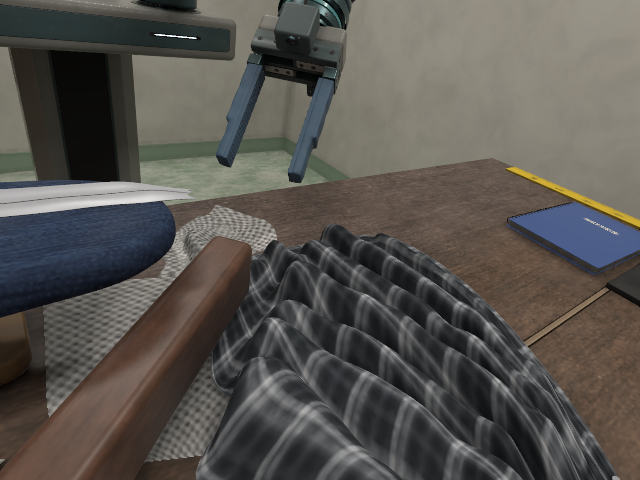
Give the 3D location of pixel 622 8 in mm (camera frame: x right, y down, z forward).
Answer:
(955, -731, 1282)

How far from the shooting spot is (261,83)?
37.8 cm

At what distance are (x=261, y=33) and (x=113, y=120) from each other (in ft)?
2.952

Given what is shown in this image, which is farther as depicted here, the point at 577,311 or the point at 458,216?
the point at 458,216

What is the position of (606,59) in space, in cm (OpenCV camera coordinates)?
(94.6, -59.6, 134.0)

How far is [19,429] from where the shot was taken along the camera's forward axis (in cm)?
22.5

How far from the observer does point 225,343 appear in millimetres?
299

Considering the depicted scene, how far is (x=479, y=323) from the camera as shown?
306 millimetres

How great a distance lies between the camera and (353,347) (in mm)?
285

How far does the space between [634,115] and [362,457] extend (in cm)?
157.3

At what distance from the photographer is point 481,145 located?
5.743ft

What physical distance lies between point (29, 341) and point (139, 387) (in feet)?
0.404

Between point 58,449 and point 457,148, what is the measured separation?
1899 mm

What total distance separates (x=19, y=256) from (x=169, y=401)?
0.353 feet

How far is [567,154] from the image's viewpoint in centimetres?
148.9

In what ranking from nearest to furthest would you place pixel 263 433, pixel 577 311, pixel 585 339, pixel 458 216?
1. pixel 263 433
2. pixel 585 339
3. pixel 577 311
4. pixel 458 216

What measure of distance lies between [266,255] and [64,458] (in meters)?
0.228

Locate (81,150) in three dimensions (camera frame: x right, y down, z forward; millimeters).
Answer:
(-642, -241, 1093)

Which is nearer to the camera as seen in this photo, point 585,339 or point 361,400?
point 361,400

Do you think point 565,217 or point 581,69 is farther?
point 581,69

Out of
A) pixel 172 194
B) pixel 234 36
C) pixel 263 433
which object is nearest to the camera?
pixel 263 433

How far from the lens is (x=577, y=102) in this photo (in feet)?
4.695

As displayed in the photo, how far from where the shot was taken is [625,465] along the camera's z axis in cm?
26.8
